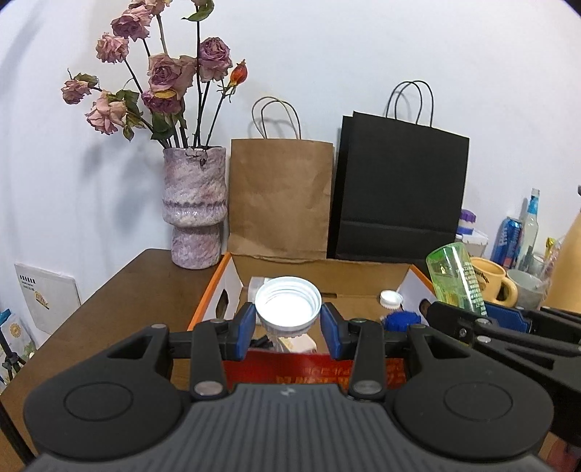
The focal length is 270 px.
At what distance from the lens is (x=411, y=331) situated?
9.4 cm

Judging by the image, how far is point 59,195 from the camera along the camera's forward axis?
1.938ft

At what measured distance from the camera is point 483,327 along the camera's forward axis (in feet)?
0.350

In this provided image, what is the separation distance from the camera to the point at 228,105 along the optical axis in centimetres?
52.4

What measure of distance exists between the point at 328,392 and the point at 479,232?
0.660m

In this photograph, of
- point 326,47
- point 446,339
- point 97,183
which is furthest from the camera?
point 97,183

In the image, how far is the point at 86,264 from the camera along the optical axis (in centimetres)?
66.7

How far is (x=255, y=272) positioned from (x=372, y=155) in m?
0.292

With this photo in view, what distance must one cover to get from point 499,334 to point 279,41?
62.2cm

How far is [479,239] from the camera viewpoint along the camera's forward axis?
1.617ft

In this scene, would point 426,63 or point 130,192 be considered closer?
point 426,63

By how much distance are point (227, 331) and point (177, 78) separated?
38.7 cm

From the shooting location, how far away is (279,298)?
162 mm

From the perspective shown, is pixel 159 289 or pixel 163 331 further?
pixel 159 289

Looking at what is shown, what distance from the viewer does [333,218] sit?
1.742 feet

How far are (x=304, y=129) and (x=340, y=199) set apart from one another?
0.584 ft

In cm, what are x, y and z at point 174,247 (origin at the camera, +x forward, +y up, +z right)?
(52.8, -1.1, -23.6)

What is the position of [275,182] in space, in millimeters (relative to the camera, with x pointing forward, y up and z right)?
(521, 117, -27)

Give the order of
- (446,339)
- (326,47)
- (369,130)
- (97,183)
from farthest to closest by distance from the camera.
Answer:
(97,183) > (326,47) > (369,130) > (446,339)

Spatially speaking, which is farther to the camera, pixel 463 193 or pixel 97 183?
pixel 97 183

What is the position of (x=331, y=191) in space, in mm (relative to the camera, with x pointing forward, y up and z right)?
(555, 106, 89)

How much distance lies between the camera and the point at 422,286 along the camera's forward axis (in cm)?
40.6

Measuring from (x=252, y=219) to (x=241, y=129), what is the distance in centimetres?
19.8
